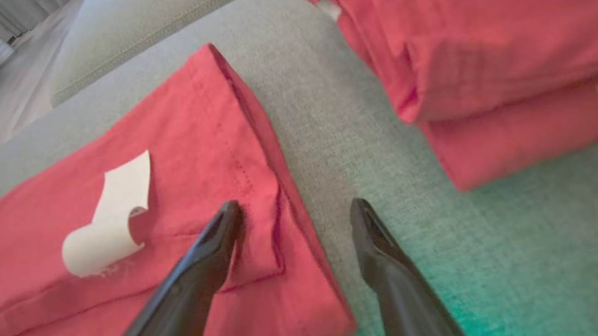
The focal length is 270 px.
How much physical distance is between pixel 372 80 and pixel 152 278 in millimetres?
125

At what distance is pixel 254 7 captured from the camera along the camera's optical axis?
0.22m

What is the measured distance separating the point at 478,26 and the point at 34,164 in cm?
29.5

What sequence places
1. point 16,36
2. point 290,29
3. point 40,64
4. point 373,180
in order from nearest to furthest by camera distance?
point 373,180, point 290,29, point 40,64, point 16,36

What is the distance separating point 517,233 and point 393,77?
5.9 cm

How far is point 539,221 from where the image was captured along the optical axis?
3.15 inches

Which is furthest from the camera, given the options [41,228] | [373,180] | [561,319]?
[41,228]

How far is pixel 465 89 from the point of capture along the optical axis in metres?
0.07

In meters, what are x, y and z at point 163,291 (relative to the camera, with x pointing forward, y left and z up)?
(0.067, 0.035, -0.032)

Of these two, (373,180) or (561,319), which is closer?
(561,319)

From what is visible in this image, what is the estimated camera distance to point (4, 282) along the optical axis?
0.359ft

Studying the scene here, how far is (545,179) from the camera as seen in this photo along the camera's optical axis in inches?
3.36

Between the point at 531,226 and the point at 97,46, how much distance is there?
0.54 meters

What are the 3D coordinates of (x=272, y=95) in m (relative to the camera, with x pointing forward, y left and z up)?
(0.144, 0.014, 0.037)

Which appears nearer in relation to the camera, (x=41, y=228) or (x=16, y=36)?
(x=41, y=228)

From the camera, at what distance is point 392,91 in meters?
0.08

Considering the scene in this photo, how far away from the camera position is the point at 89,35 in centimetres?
42.2

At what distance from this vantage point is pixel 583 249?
74mm

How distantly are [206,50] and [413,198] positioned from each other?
0.402 ft

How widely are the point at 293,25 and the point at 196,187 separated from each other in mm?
123

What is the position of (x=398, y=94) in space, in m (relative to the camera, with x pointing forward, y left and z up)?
(0.080, -0.028, 0.021)

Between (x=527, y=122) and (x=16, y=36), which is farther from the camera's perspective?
(x=16, y=36)

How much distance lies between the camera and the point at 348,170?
0.350 feet
